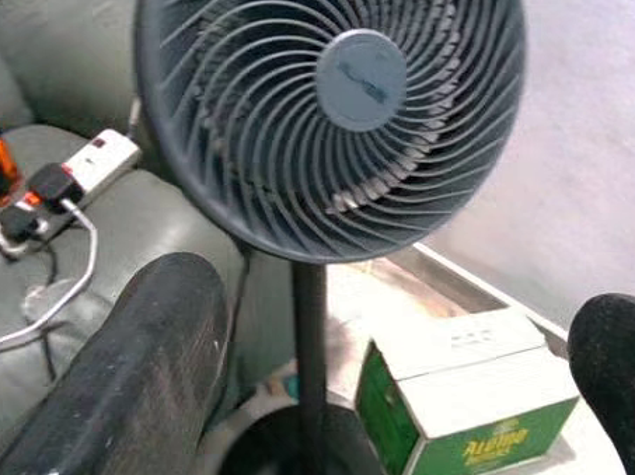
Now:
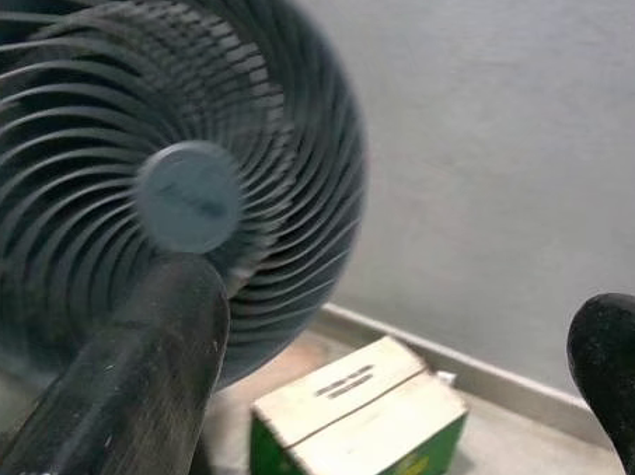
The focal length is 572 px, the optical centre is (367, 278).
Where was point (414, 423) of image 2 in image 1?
[521, 392]
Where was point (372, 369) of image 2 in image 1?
[491, 333]
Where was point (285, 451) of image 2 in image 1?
[391, 385]
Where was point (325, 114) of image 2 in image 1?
[494, 30]
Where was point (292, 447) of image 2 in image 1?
[398, 382]
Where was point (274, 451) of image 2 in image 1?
[381, 383]
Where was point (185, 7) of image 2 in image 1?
out of view
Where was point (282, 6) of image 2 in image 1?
out of view
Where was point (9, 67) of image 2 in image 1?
out of view
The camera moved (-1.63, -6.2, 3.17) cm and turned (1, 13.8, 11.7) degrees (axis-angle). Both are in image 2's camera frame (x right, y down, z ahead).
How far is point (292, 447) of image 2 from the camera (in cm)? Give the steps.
In image 1: (398, 382)
Lens distortion: small
Corrected for the turn = (398, 382) rotated by (-1, -13.8, -11.7) degrees = (282, 399)
Disparity in y = 399 − 447 = -48 px
Pixels from centre = 399 − 278 = 121 px
Depth = (focal length × move down − pixels from centre × move ahead) / disparity = (572 × (-6.2) − 121 × 3.17) / (-48) = (-3546.4 − 383.57) / (-48) = -3929.97 / (-48) = 81.9 cm
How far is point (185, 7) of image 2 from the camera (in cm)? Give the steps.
In image 1: out of view, so can't triangulate
Depth by eye ≈ 28.9 cm
